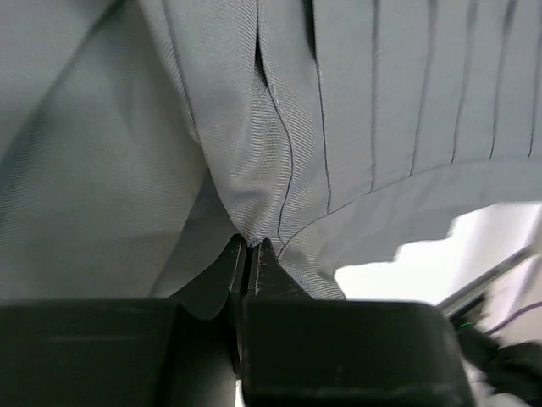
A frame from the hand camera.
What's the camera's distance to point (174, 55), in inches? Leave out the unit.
5
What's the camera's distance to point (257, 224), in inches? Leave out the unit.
6
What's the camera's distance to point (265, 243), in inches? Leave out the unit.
5
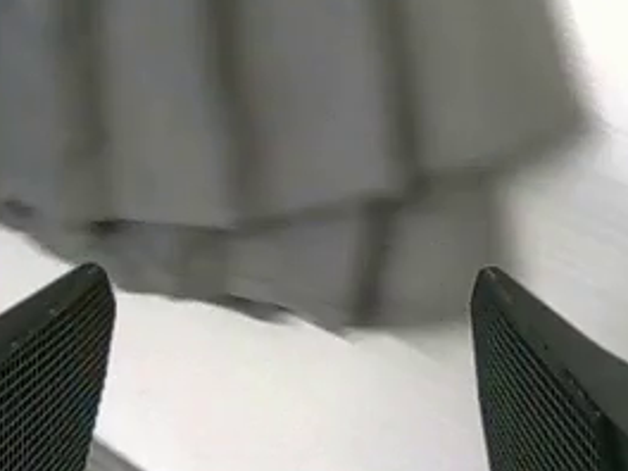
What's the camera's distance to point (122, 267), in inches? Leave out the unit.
14
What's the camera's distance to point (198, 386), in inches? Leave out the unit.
16
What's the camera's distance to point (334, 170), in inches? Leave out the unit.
12
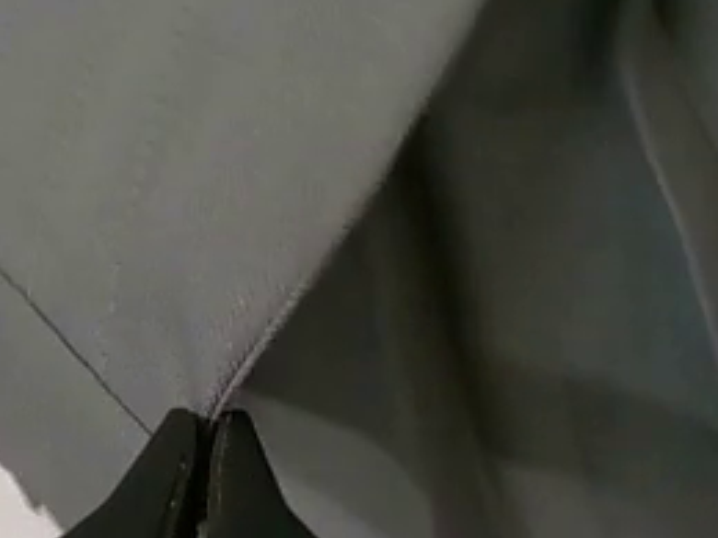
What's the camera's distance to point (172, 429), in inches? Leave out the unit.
5
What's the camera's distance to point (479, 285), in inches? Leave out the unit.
9
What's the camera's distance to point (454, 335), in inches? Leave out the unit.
9
